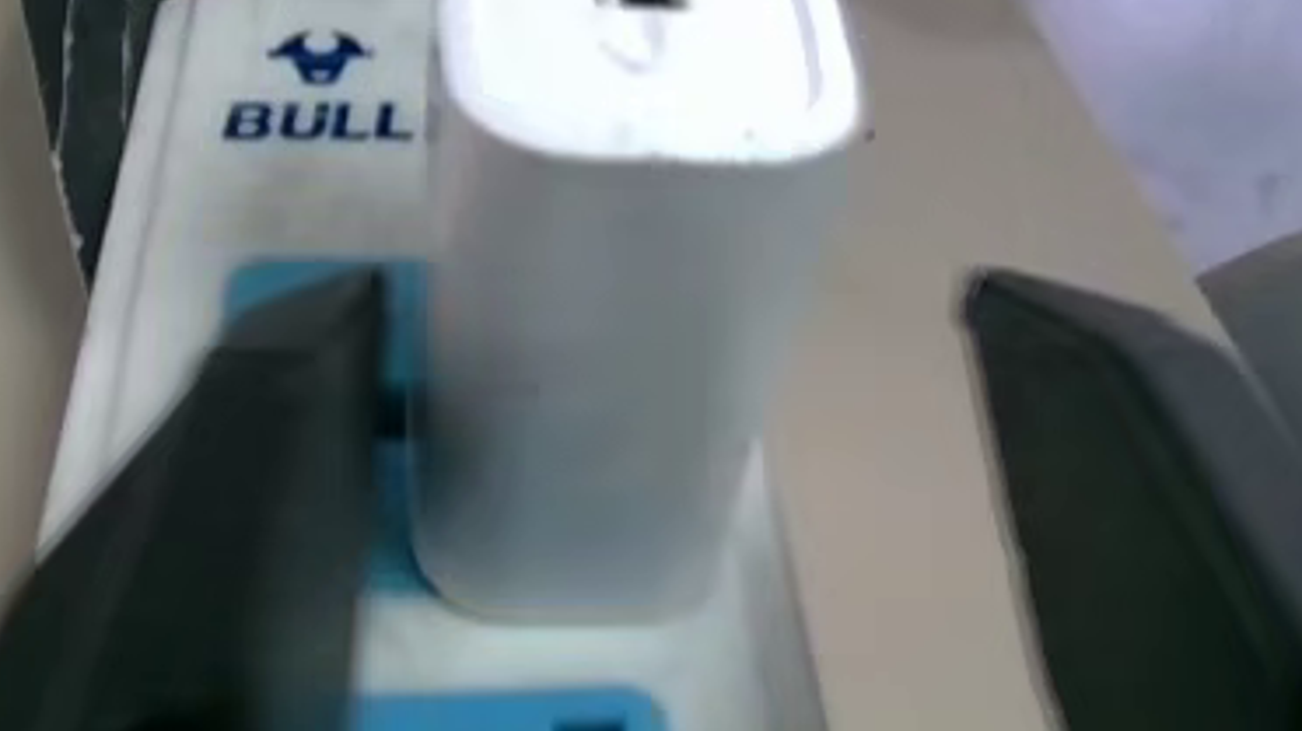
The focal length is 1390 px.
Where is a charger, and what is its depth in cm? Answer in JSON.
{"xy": [628, 246], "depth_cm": 8.2}
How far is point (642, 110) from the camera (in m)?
0.081
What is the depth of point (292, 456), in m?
0.078
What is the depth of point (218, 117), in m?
0.145
